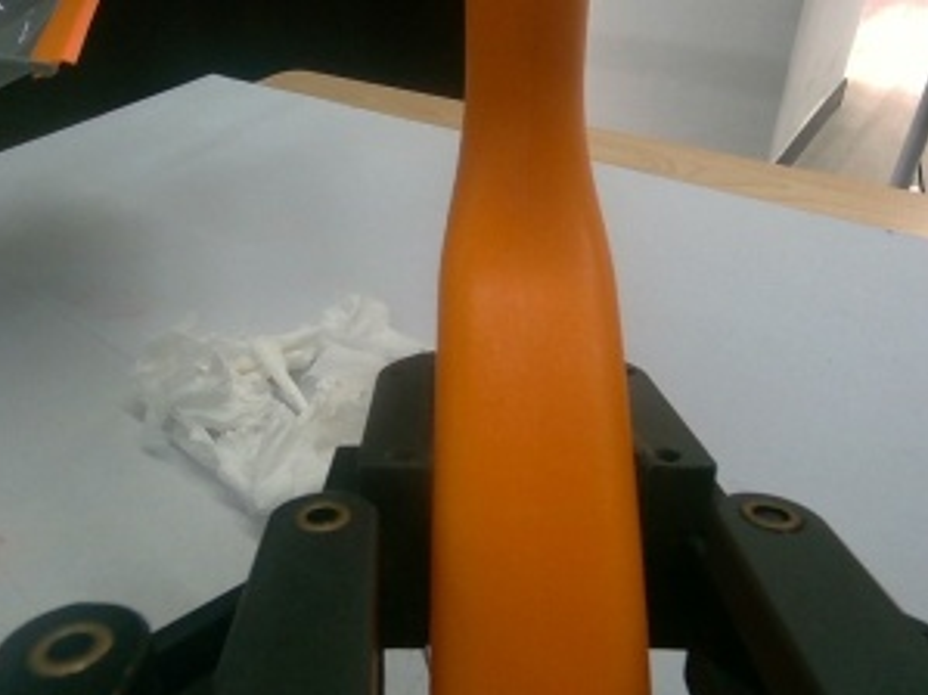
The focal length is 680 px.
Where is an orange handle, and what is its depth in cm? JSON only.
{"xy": [541, 615], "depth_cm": 6.7}
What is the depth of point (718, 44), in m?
1.581
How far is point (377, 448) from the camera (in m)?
0.081
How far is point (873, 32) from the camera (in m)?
2.435
